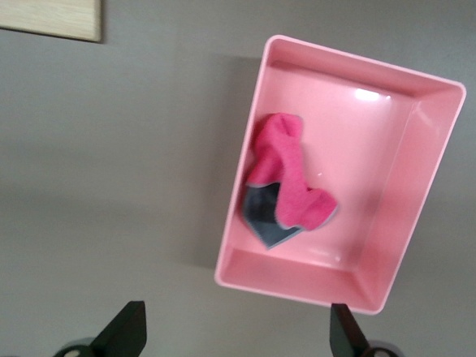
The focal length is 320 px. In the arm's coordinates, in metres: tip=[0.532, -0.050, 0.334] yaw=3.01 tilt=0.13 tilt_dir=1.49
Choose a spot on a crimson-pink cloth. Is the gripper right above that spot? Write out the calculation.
Crimson-pink cloth: pixel (305, 207)
Spot straight below the gripper: (251, 184)
Offset right in the picture: about 0.080 m
Offset up in the picture: about -0.032 m
Picture right, in the arm's axes = (cos(yaw), sin(yaw)) = (cos(3.01), sin(3.01)) = (-0.991, 0.131)
Picture up, in the arm's axes = (-sin(yaw), cos(yaw)) = (-0.131, -0.991)
Move = offset right * picture right + offset up * picture up = 0.080 * (-0.991, 0.131) + (-0.032) * (-0.131, -0.991) = (-0.075, 0.042) m
New position = tip + move = (0.532, -0.050) + (-0.075, 0.042) = (0.457, -0.008) m
Distance to move = sqrt((-0.075)^2 + 0.042^2) = 0.086 m
Lined up (within 0.02 m)? 0.086 >= 0.02, so no
